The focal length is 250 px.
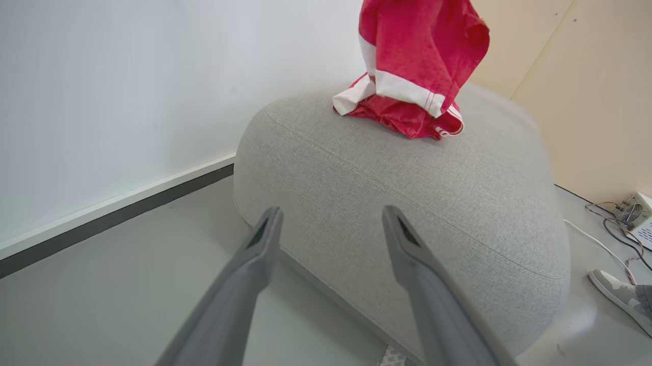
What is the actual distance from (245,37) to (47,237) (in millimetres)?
561

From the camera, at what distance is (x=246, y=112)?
2.241 ft

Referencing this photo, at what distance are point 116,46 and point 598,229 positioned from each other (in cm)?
181.9

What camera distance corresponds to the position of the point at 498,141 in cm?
46.7

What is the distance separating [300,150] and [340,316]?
0.358 m

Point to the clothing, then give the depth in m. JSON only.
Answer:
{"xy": [418, 55], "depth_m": 0.262}

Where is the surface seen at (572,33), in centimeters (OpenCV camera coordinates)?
(111.6, -72.6, 105.0)

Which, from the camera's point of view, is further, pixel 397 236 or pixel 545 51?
pixel 545 51

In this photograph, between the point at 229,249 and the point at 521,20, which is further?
the point at 521,20

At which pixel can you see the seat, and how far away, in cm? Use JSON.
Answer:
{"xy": [407, 173], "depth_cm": 34.5}

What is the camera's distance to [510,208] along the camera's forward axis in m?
0.328

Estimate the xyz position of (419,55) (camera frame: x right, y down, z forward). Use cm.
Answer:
(10.0, -14.8, 26.2)

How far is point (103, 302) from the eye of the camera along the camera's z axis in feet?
1.378

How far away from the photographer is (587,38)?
102.9cm

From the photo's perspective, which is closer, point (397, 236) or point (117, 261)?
point (397, 236)

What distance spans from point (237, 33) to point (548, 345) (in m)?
1.053

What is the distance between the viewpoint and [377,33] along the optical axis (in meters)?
0.278

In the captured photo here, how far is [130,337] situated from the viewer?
1.289 ft

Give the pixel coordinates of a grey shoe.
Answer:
(619,298)

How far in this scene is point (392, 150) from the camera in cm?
37.0
